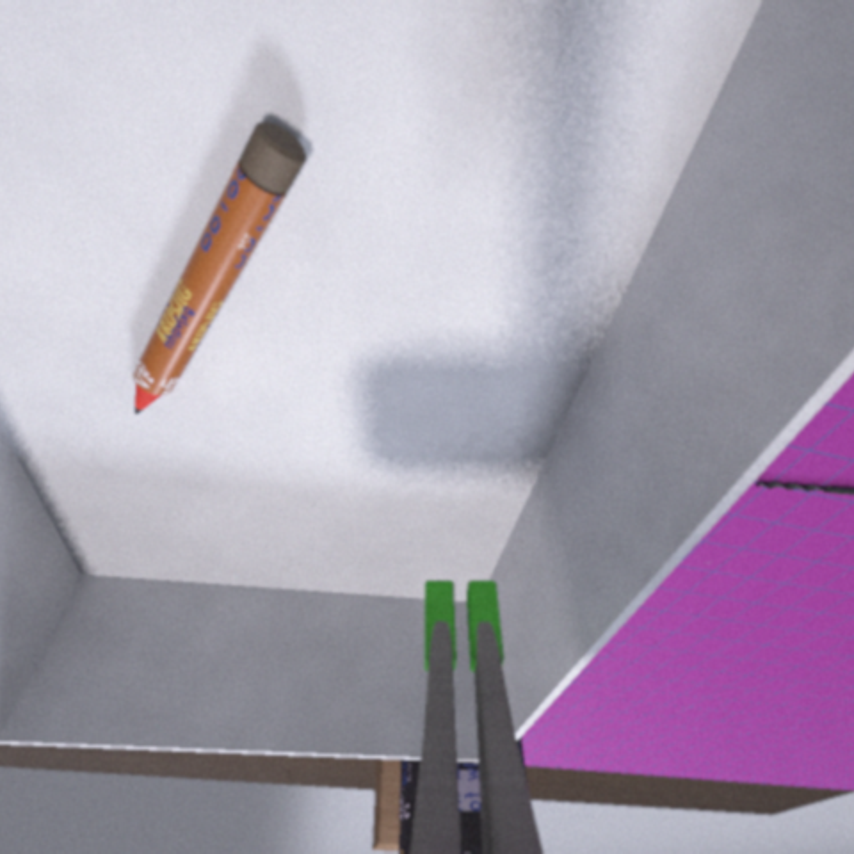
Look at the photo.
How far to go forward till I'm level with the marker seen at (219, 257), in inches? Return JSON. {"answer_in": 1.9}
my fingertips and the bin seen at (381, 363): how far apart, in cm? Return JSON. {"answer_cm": 7.0}
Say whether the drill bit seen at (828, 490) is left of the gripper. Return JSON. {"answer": false}
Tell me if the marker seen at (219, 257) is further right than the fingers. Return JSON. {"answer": false}
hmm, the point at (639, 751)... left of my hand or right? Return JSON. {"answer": "right"}
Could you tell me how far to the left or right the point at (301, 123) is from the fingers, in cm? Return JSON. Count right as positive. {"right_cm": -3.7}
